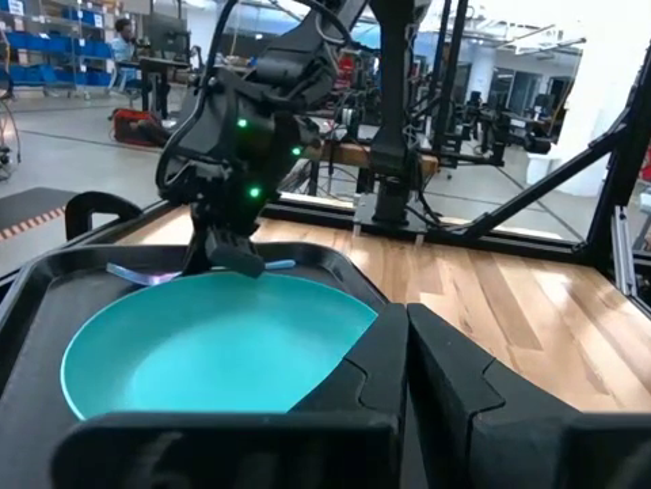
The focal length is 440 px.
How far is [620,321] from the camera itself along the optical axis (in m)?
0.533

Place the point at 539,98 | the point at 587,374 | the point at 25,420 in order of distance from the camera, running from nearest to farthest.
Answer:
the point at 25,420
the point at 587,374
the point at 539,98

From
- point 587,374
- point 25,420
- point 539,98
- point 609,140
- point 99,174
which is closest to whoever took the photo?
point 25,420

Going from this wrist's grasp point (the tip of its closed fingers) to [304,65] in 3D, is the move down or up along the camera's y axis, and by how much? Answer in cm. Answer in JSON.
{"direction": "up", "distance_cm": 19.4}

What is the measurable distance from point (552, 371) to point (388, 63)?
1.515 feet

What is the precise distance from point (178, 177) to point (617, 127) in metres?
0.653

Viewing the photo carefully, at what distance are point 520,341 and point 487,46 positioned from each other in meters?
4.918

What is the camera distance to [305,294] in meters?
0.481

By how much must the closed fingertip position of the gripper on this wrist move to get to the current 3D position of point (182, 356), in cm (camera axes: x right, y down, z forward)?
(-14.1, 7.5, 27.7)

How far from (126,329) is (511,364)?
0.358 metres

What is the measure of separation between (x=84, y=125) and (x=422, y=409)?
6.161 m

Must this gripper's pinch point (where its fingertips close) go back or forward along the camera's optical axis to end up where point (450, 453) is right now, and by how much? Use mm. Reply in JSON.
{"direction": "back", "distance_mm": 41}

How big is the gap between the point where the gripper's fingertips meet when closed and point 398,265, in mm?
538

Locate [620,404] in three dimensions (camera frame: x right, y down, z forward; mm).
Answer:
(271, 147, 375)

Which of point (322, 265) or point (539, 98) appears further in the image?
point (539, 98)

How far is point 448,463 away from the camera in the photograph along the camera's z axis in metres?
0.069

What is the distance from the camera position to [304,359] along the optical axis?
1.296ft

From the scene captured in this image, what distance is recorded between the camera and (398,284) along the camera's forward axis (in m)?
0.576

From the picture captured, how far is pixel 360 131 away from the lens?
6.292 ft

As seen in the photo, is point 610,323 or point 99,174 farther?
point 99,174

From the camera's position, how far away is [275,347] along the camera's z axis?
0.410 metres

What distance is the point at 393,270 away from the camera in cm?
61.5

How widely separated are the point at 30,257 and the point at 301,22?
246.8 cm

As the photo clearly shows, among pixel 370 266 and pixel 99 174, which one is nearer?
pixel 370 266

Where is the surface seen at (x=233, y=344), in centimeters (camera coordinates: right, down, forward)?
(-8.2, 9.1, 40.9)

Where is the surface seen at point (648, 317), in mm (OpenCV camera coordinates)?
(440, 99, 553)

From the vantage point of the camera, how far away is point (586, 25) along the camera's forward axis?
4.326 meters
